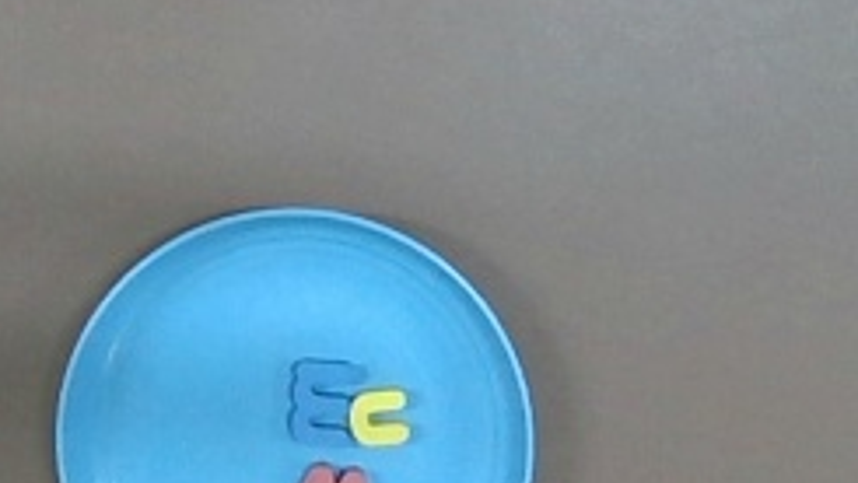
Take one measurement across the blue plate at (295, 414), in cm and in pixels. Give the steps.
Actual size ≈ 19.7 cm
Edges: (57, 442), (530, 442)
Size in the image = 530 − 57 = 473 px
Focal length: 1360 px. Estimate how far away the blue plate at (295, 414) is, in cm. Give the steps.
Distance from the camera = focal length × actual size / size in the image = 1360 × 19.7 / 473 = 56.6 cm
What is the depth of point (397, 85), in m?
0.572
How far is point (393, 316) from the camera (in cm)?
57.1
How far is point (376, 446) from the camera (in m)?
0.576
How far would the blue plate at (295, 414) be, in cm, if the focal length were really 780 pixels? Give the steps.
Distance from the camera = focal length × actual size / size in the image = 780 × 19.7 / 473 = 32.5 cm
